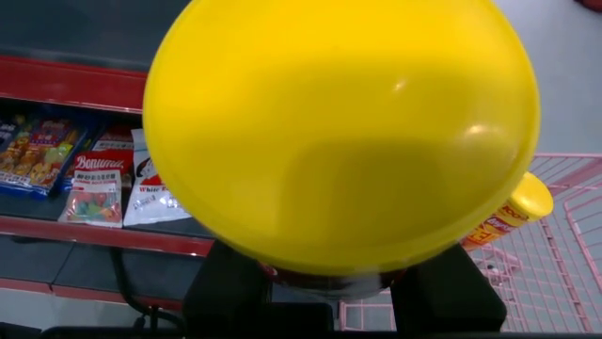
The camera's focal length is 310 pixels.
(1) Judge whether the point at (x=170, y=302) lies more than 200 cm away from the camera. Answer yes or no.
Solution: No
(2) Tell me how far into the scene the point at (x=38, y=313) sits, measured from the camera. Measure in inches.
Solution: 37.2
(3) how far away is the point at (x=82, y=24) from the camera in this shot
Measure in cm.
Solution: 31.5
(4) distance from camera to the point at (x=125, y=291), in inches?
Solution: 37.0
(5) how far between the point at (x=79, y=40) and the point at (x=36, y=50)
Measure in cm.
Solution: 3.6
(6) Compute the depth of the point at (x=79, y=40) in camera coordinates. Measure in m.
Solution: 0.297
